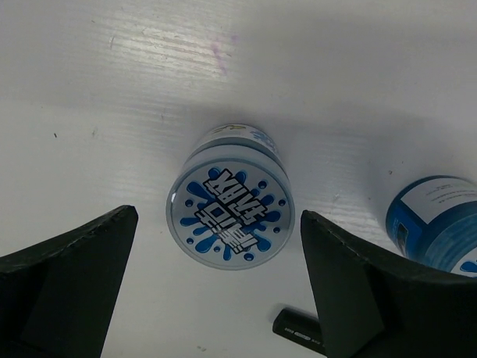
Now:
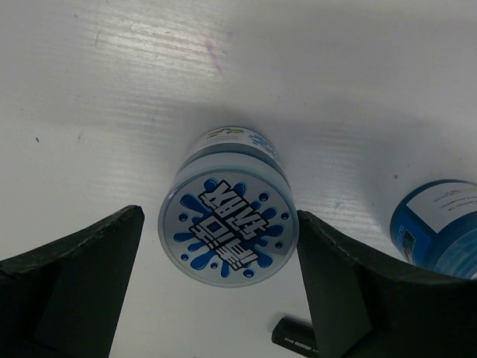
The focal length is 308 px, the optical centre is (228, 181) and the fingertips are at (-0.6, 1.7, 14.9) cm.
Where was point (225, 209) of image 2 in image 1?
[227, 196]
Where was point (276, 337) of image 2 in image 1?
[277, 327]
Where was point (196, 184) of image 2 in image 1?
[201, 172]
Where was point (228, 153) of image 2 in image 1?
[230, 145]
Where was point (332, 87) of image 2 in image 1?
[330, 88]
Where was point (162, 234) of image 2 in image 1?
[170, 219]
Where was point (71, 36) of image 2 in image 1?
[88, 40]
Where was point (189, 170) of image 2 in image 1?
[195, 159]
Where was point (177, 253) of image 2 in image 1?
[183, 237]
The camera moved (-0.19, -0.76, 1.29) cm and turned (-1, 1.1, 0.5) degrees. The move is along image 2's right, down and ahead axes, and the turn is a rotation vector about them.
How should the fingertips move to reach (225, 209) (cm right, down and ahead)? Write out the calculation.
Same point in image 1: (227, 196)
Lens distortion: small
Corrected for the turn = (227, 196) rotated by (1, -1.1, -0.5) degrees = (221, 191)
Parallax in y = 191 − 209 = -18 px
Pixels from centre = 191 − 181 = 10 px
Depth = (focal length × move down − pixels from centre × move ahead) / parallax = (308 × (-0.76) − 10 × 1.29) / (-18) = (-234.08 − 12.9) / (-18) = -246.98 / (-18) = 13.7 cm
Right of the camera = (x − centre x) × depth / focal length = (225 − 228) × 13.7 / 308 = -0.1 cm
Down from the camera = (y − centre y) × depth / focal length = (209 − 181) × 13.7 / 308 = 1.2 cm
Offset = (right, down, depth) − fingertips = (-0.1, 1.2, 13.7) − (-0.6, 1.7, 14.9) = (0.5, -0.5, -1.2) cm
Between the fingers? maybe
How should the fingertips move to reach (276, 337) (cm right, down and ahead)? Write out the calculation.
Same point in image 1: (277, 327)
Lens distortion: small
Corrected for the turn = (277, 327) rotated by (1, -1.1, -0.5) degrees = (272, 320)
Parallax in y = 320 − 337 = -17 px
Pixels from centre = 320 − 181 = 139 px
Depth = (focal length × move down − pixels from centre × move ahead) / parallax = (308 × (-0.76) − 139 × 1.29) / (-17) = (-234.08 − 179.31) / (-17) = -413.39 / (-17) = 24.3 cm
Right of the camera = (x − centre x) × depth / focal length = (276 − 228) × 24.3 / 308 = 3.8 cm
Down from the camera = (y − centre y) × depth / focal length = (337 − 181) × 24.3 / 308 = 12.3 cm
Offset = (right, down, depth) − fingertips = (3.8, 12.3, 24.3) − (-0.6, 1.7, 14.9) = (4.4, 10.6, 9.4) cm
Between the fingers? no
